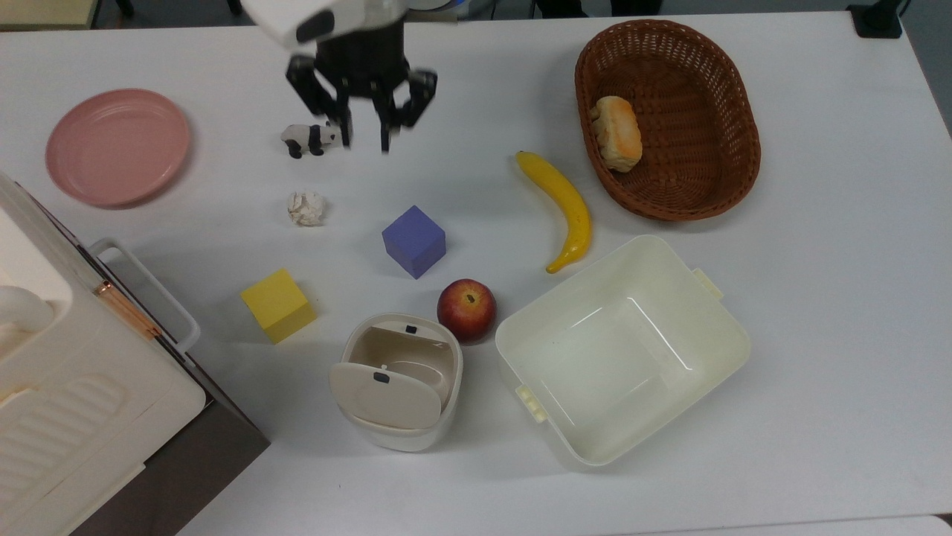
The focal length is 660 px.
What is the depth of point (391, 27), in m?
0.531
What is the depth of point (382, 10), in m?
0.500
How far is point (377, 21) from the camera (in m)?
0.507
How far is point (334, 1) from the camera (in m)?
0.474
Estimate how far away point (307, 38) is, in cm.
48.6
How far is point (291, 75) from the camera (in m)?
0.595
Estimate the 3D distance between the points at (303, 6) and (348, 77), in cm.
11.9
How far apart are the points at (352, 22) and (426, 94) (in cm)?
11.9
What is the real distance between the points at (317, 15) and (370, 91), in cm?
12.4
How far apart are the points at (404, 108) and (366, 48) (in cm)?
11.3
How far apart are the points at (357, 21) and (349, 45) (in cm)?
3.7
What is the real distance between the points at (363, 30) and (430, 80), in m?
0.094
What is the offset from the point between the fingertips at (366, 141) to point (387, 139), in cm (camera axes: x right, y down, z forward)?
2.4, 0.2, -1.6
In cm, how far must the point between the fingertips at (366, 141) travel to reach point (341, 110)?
5.9
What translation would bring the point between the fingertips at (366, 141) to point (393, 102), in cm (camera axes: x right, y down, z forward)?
3.3, -2.9, -4.2
